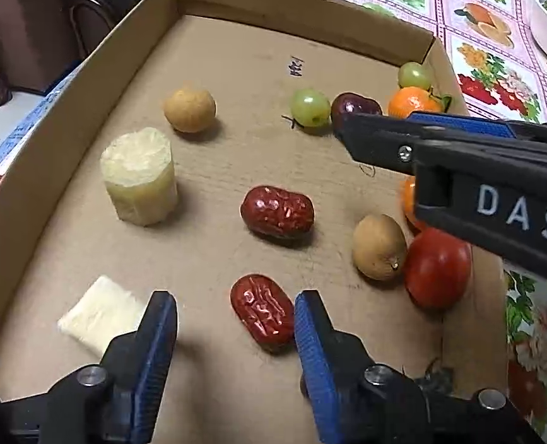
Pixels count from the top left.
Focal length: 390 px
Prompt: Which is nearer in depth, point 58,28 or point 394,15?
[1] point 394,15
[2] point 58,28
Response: [1]

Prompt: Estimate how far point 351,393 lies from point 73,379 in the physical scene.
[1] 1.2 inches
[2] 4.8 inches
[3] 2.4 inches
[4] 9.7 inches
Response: [3]

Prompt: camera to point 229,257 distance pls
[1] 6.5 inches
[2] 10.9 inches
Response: [1]

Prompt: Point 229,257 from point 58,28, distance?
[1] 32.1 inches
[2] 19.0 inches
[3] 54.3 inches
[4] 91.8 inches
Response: [3]

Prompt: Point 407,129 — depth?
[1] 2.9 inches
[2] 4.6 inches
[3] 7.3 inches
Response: [2]

